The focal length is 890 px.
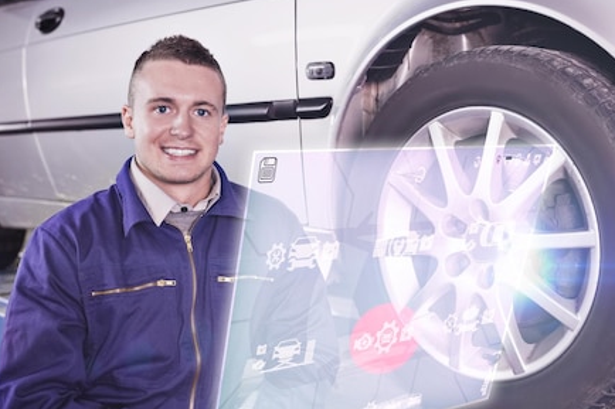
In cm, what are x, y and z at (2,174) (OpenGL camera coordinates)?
(-92, 9, -270)

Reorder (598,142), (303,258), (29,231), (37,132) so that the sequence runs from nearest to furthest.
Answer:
(598,142)
(303,258)
(37,132)
(29,231)

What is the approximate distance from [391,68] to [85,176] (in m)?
0.99

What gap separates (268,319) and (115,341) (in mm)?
259

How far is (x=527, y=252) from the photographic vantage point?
4.69ft

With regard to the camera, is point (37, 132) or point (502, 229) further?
point (37, 132)

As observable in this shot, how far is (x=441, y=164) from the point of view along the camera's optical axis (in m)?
1.53

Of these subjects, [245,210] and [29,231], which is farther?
[29,231]

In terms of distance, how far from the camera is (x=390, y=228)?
1.63m

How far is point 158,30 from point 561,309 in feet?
3.89

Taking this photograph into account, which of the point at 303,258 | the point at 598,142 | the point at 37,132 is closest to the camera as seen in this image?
the point at 598,142

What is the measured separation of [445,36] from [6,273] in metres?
1.73

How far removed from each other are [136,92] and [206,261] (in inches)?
11.4

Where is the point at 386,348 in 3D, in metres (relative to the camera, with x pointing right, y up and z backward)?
(0.14, -0.27, -1.64)

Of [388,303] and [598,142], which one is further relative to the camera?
[388,303]

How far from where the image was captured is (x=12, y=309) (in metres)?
1.26

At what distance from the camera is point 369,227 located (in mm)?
1666

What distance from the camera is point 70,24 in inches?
93.6

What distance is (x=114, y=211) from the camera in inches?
53.7

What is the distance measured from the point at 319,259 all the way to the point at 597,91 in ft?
2.09

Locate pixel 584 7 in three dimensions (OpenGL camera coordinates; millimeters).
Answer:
(422, 300, -1356)

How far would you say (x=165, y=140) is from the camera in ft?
4.47

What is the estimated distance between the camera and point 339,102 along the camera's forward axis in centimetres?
173
